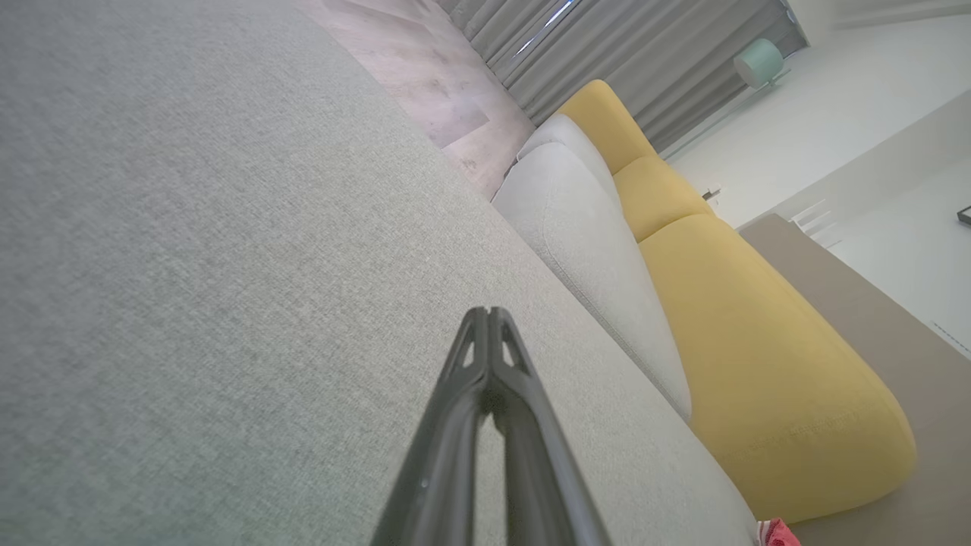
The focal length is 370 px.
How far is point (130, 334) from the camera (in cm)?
11.7
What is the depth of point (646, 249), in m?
1.563
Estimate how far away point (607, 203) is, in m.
1.261
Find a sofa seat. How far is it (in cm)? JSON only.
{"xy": [800, 427], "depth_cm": 68.0}
